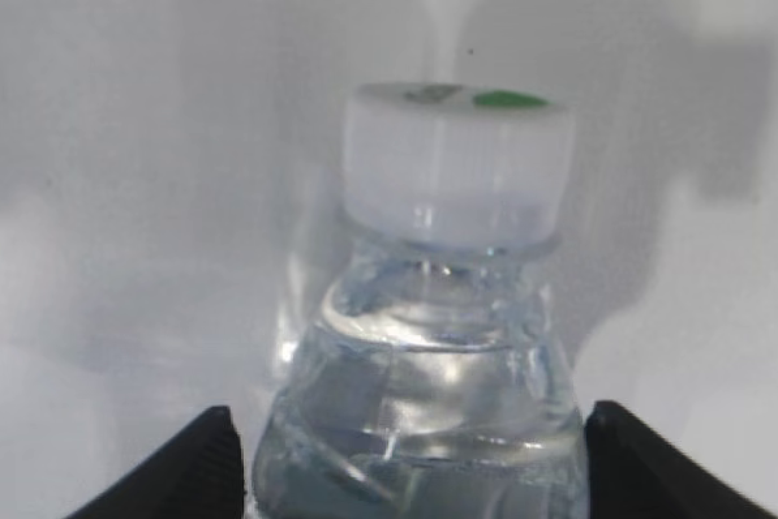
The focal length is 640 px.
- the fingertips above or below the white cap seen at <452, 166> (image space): below
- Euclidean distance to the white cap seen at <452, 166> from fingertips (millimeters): 48
